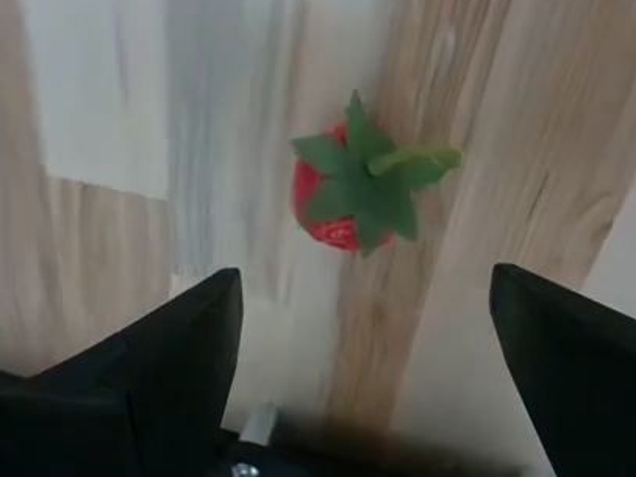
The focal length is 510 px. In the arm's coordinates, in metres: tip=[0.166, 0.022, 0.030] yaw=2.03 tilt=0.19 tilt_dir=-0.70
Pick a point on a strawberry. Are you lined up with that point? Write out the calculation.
Strawberry: at (360, 174)
Spot straight below the gripper: (371, 250)
Offset right in the image ≈ -0.003 m
Offset up in the image ≈ 0.018 m
Image right, in the arm's axes = (cos(yaw), sin(yaw)) = (cos(2.03), sin(2.03)) = (-0.443, 0.896)
Image up, in the arm's axes = (-sin(yaw), cos(yaw)) = (-0.896, -0.443)
Move = offset right × image right + offset up × image up = -0.003 × (-0.443, 0.896) + 0.018 × (-0.896, -0.443) = (-0.015, -0.011) m
Target = tip + move = (0.166, 0.022) + (-0.015, -0.011) = (0.151, 0.011) m
Length of the move = √((-0.015)² + (-0.011)²) = 0.019 m
Lined up (within 0.02 m)? 0.019 < 0.02, so yes
